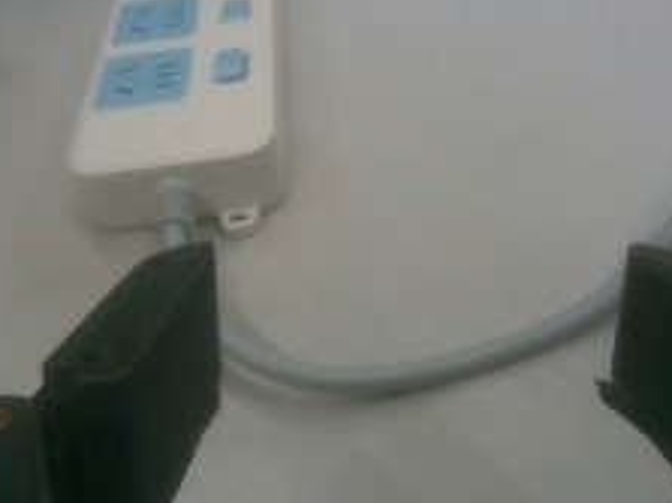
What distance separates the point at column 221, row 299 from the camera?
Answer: 0.215 m
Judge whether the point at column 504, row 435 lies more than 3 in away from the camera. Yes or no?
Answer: yes
